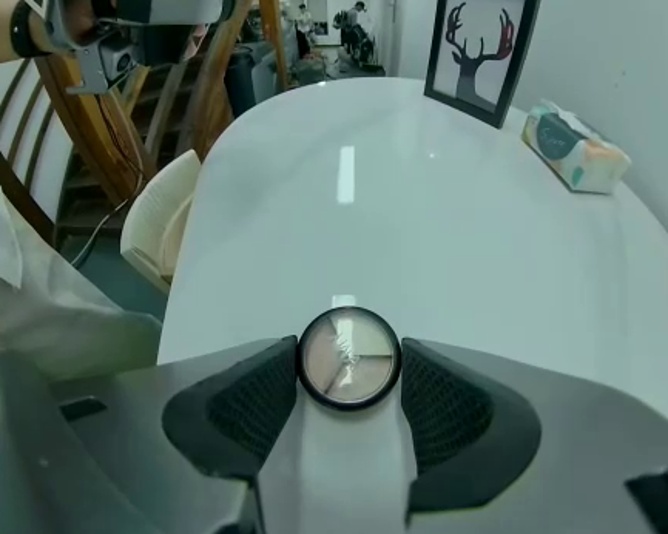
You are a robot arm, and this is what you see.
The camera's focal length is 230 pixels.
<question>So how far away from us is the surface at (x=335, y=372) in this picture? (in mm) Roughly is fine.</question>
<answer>Roughly 105 mm from the viewpoint.</answer>
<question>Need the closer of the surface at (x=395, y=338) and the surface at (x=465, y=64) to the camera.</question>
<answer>Pretty sure it's the surface at (x=395, y=338).</answer>
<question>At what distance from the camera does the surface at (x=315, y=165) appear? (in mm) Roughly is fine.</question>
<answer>The surface at (x=315, y=165) sits about 214 mm away.</answer>
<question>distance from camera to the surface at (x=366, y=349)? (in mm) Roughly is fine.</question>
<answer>Its depth is about 108 mm.</answer>
